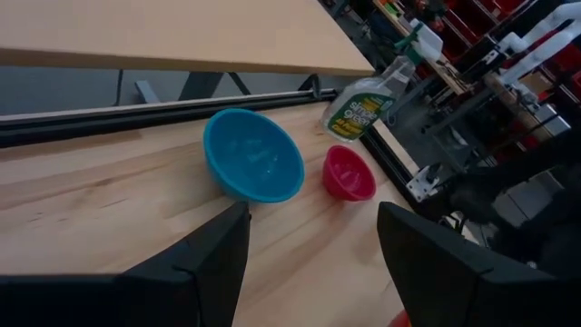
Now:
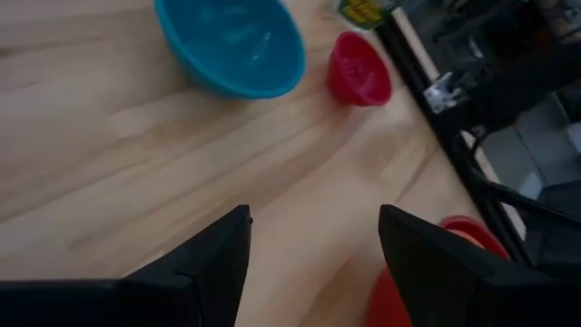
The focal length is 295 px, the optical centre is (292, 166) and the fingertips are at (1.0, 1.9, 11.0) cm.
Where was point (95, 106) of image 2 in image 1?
[159, 213]
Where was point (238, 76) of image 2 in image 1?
[255, 186]
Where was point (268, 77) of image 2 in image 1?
[277, 186]
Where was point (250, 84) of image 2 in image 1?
[264, 191]
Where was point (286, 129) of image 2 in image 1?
[291, 223]
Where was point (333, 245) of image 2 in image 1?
[337, 321]
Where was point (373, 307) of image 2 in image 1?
out of view
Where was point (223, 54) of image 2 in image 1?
[244, 170]
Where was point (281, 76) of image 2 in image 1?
[287, 184]
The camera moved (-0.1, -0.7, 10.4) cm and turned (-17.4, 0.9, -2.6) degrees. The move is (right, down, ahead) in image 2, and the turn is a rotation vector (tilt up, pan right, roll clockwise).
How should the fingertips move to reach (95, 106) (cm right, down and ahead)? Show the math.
Match in image 1: (159, 213)
Lens distortion: small
With the camera's turn undone = (159, 213) rotated by (17.4, -0.9, 2.6) degrees = (153, 116)
Shift in x = 153 - 95 = 58 px
Pixels from centre = 153 - 292 = -139 px
Depth = (focal length * move right - pixels from centre * move ahead) / shift = (295 * (-0.1) - (-139) * 10.4) / 58 = (-29.5 - (-1445.6)) / 58 = 1416.1 / 58 = 24.4 cm
Right of the camera ≈ -16.5 cm
Down from the camera ≈ -5.0 cm
From the fingertips = (right, down, depth) - fingertips = (-16.5, -5.0, 24.4) - (1.0, 1.9, 11.0) = (-17.5, -6.9, 13.4) cm
Between the fingers? no
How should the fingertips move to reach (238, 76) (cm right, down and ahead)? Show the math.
Match in image 1: (255, 186)
Lens distortion: small, but the shift is too small to rely on once the turn is undone
Depth by eye ≈ 32.1 cm
Right of the camera = (x - centre x) * depth / focal length = (238 - 292) * 32.1 / 295 = -5.9 cm
Down from the camera = (y - centre y) * depth / focal length = (76 - 166) * 32.1 / 295 = -9.8 cm
From the fingertips = (right, down, depth) - fingertips = (-5.9, -9.8, 32.1) - (1.0, 1.9, 11.0) = (-6.9, -11.7, 21.1) cm
Between the fingers? no
